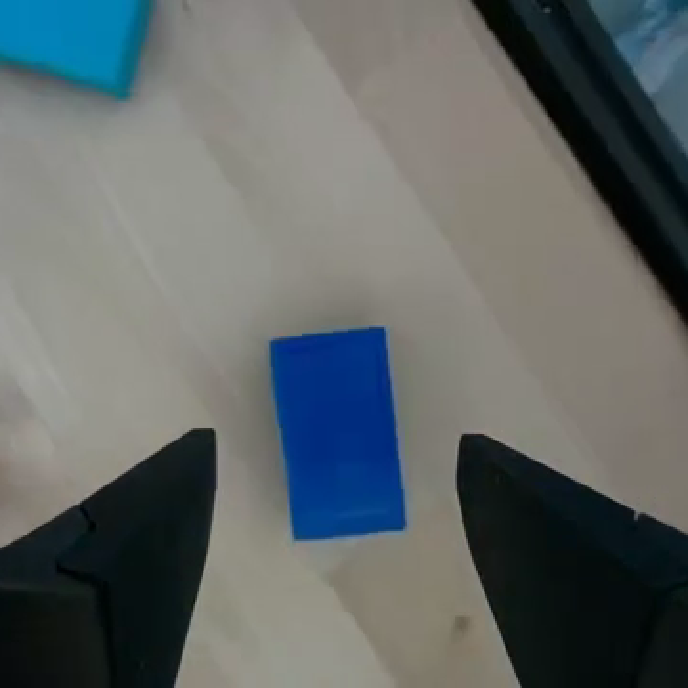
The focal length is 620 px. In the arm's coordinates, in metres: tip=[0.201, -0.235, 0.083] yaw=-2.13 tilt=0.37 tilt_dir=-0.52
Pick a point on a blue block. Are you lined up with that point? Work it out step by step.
Blue block: at (337, 430)
Going straight down, the gripper lands at: (316, 419)
Gap right in the image ≈ 0.006 m
Gap up in the image ≈ -0.003 m
Image right, in the arm's axes = (cos(yaw), sin(yaw)) = (cos(-2.13), sin(-2.13)) = (-0.531, -0.848)
Image up, in the arm's axes = (-sin(yaw), cos(yaw)) = (0.848, -0.531)
Move = gap right × image right + gap up × image up = 0.006 × (-0.531, -0.848) + (-0.003) × (0.848, -0.531) = (-0.006, -0.003) m
Goal = tip + move = (0.201, -0.235) + (-0.006, -0.003) = (0.195, -0.238) m
Distance to move = √((-0.006)² + (-0.003)²) = 0.007 m
Lined up (within 0.02 m)? 0.007 < 0.02, so yes
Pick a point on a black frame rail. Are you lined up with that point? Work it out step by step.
Black frame rail: at (654, 211)
Going straight down, the gripper lands at: (316, 419)
Gap right in the image ≈ 0.106 m
Gap up in the image ≈ 0.064 m
Image right, in the arm's axes = (cos(yaw), sin(yaw)) = (cos(-2.13), sin(-2.13)) = (-0.531, -0.848)
Image up, in the arm's axes = (-sin(yaw), cos(yaw)) = (0.848, -0.531)
Move = gap right × image right + gap up × image up = 0.106 × (-0.531, -0.848) + 0.064 × (0.848, -0.531) = (-0.002, -0.124) m
Goal = tip + move = (0.201, -0.235) + (-0.002, -0.124) = (0.199, -0.359) m
Distance to move = √((-0.002)² + (-0.124)²) = 0.124 m
Lined up (within 0.02 m)? 0.124 ≥ 0.02, so no
